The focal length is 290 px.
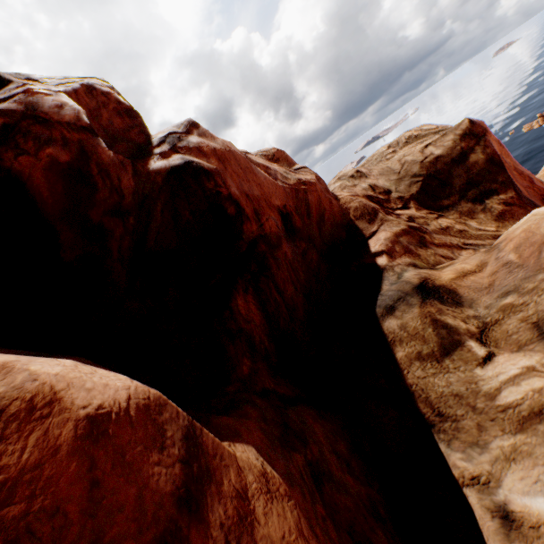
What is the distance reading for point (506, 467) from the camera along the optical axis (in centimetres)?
363

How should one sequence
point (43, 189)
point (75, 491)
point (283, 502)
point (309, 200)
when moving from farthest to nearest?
point (309, 200), point (43, 189), point (283, 502), point (75, 491)

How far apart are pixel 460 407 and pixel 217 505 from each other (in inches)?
161

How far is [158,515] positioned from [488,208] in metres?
12.6

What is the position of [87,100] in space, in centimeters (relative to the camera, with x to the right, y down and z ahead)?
(-418, -388, 642)

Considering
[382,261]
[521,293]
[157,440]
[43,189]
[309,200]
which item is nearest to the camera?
[157,440]

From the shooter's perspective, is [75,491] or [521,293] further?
[521,293]

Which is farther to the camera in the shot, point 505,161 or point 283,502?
point 505,161

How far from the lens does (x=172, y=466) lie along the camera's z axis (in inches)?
88.0

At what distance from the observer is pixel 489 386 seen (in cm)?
454

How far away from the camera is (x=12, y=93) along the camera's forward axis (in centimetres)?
493

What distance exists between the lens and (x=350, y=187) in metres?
13.2

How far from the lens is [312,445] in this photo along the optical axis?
4017mm

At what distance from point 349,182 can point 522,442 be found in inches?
509

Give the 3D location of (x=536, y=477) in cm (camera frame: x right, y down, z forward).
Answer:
(300, 233, 329)

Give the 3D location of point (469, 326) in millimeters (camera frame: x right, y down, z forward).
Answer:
(3762, 1029, 5510)

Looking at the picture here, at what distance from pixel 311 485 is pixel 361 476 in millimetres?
1425

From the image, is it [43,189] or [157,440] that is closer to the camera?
[157,440]

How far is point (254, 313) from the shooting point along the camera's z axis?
18.8 ft

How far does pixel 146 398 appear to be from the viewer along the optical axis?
2.46 m

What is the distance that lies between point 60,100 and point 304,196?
6.45 m

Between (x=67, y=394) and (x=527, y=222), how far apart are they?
8.38 m

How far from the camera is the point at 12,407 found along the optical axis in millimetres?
1901
